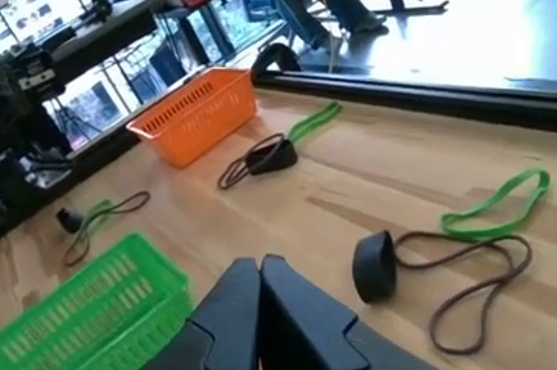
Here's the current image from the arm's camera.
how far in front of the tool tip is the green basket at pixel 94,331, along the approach 0.237 metres
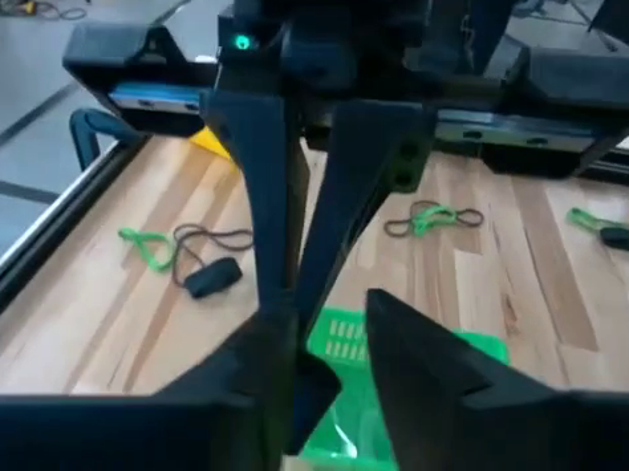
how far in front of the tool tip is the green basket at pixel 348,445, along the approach 0.149 metres
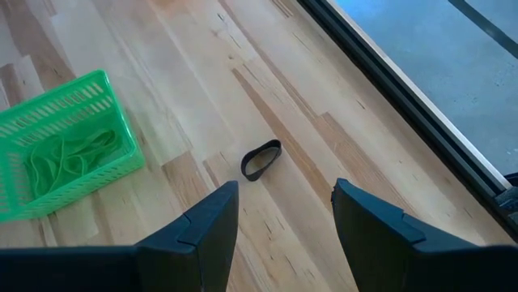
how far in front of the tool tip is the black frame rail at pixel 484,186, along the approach 0.146 metres
